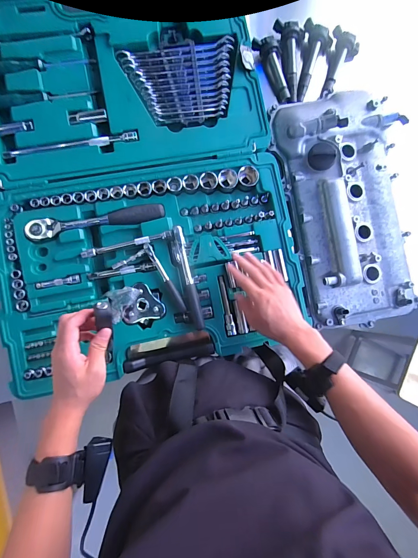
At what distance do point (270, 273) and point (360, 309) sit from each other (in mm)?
233

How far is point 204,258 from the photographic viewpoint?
562mm

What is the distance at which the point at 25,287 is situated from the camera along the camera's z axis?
0.532m

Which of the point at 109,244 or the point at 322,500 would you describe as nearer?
the point at 322,500

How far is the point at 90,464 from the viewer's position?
1.268 feet

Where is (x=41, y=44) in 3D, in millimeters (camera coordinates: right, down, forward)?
(-319, -448, 567)

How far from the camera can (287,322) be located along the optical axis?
0.469 m

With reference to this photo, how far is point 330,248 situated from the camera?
1.941ft

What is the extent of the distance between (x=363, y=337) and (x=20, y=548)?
57.18 inches

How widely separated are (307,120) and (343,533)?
64.2 centimetres

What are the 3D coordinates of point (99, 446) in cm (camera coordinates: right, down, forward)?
(-14.6, 22.4, 39.6)

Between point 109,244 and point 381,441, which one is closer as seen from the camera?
point 381,441

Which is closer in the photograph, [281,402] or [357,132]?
[281,402]

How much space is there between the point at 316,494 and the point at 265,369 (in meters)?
0.272

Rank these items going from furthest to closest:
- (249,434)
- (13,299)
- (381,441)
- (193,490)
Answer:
(13,299) → (381,441) → (249,434) → (193,490)

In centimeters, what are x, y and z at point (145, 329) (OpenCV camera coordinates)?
(-11.7, 9.4, 54.6)

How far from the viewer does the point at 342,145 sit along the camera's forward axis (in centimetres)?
62.3

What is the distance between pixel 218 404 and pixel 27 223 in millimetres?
465

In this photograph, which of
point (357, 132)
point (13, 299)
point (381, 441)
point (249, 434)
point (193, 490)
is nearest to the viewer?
point (193, 490)

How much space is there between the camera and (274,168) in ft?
1.928

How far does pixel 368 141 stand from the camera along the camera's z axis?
2.020 feet

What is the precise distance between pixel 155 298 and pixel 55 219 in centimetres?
23.2

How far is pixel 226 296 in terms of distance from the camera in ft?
1.859
